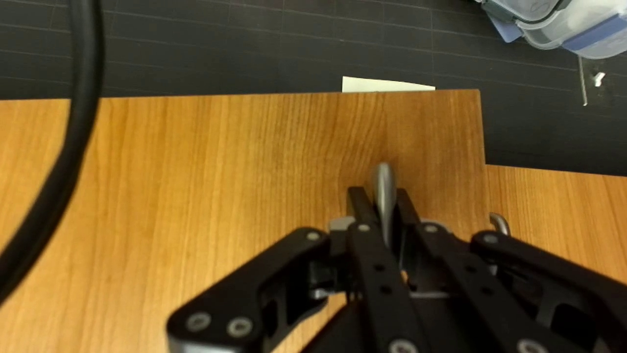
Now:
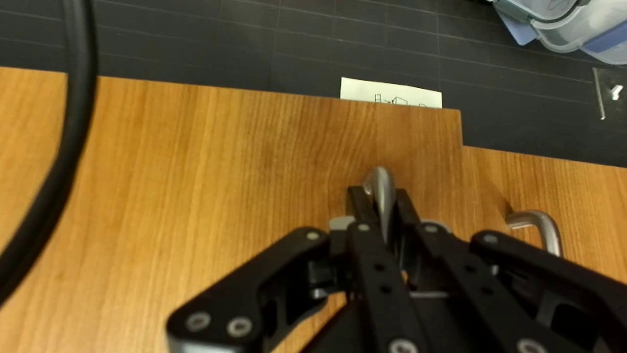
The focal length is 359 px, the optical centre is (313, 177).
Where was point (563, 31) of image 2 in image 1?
[545, 31]
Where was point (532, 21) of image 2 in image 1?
[517, 22]
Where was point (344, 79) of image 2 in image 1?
[345, 78]
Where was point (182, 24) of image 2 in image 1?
[194, 32]
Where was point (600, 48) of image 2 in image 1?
[579, 46]
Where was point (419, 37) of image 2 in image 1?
[414, 34]
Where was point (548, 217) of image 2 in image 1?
[506, 219]
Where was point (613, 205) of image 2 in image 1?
[564, 203]
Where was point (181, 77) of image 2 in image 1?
[197, 83]
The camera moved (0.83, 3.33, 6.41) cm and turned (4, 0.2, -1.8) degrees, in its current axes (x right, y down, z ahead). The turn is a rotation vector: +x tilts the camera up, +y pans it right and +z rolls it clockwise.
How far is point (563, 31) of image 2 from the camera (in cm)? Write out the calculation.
In image 1: (545, 31)
Lens distortion: small
With the camera's turn undone = (545, 31) rotated by (-4, -0.2, 1.8) degrees = (542, 67)
Parallax in y = 67 - 31 = 36 px
Pixels from centre = 67 - 177 = -110 px
Depth = (focal length * move down - pixels from centre * move ahead) / parallax = (359 * 3.33 - (-110) * 6.41) / 36 = (1195.47 - (-705.1)) / 36 = 1900.57 / 36 = 52.8 cm
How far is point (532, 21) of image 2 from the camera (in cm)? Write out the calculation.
In image 1: (517, 22)
Lens distortion: small
With the camera's turn undone = (517, 22) rotated by (-4, -0.2, 1.8) degrees = (514, 57)
Parallax in y = 57 - 21 = 36 px
Pixels from centre = 57 - 177 = -120 px
Depth = (focal length * move down - pixels from centre * move ahead) / parallax = (359 * 3.33 - (-120) * 6.41) / 36 = (1195.47 - (-769.2)) / 36 = 1964.67 / 36 = 54.6 cm
